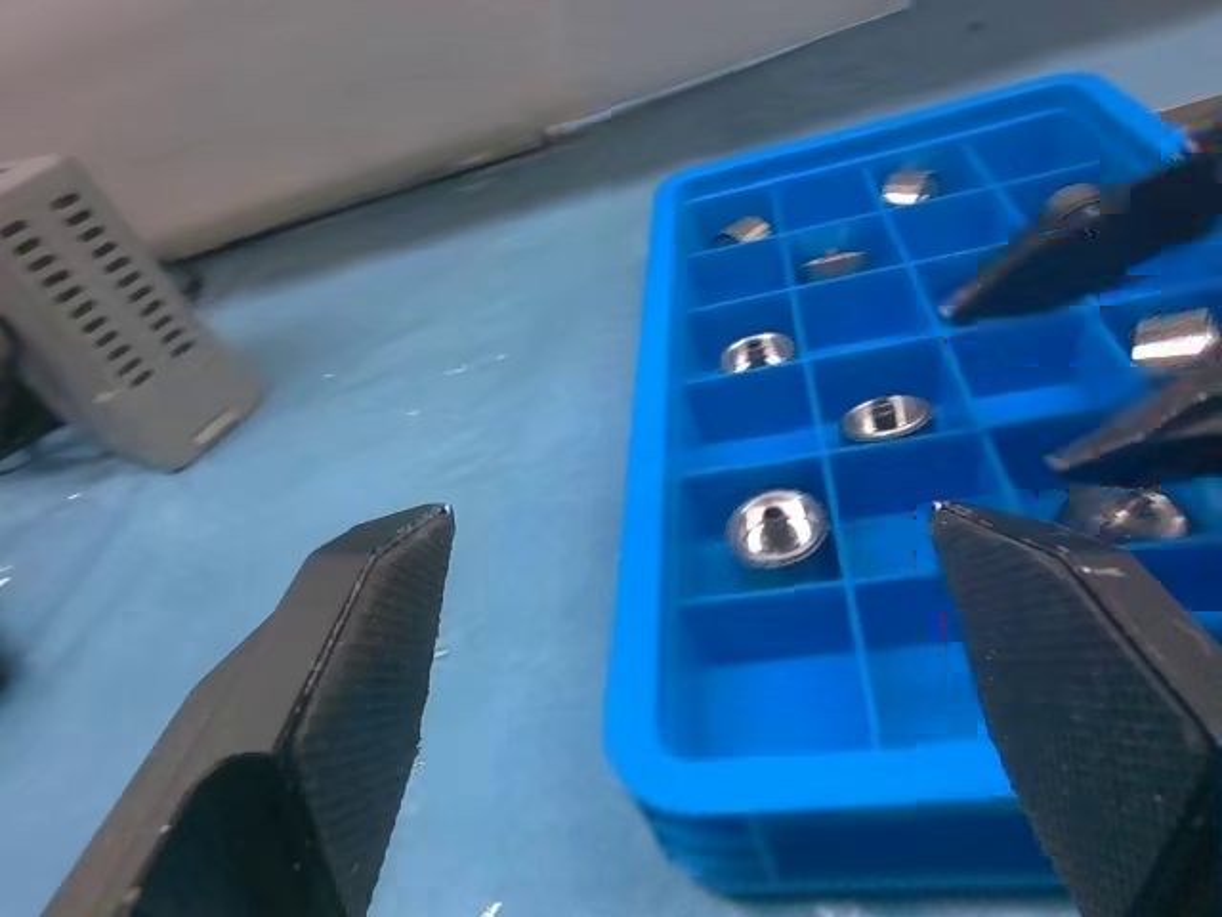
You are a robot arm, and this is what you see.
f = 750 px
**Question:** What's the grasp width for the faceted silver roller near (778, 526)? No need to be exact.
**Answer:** 3 cm

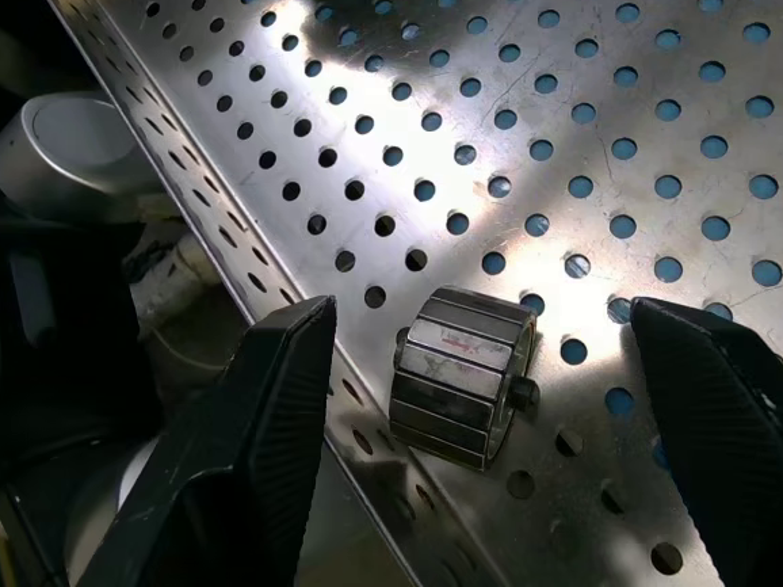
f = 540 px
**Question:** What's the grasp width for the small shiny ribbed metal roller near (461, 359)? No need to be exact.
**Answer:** 3 cm

